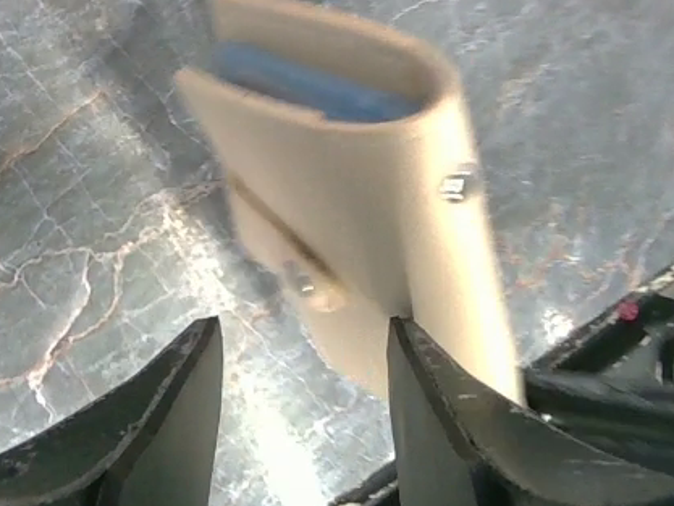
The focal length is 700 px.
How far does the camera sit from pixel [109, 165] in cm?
Looks like 18.1 centimetres.
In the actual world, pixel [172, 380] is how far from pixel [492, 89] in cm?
Best guess: 17.8 centimetres.
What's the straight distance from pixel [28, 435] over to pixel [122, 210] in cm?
6.9 centimetres
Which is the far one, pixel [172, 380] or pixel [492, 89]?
That's pixel [492, 89].
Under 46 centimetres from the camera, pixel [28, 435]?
Yes
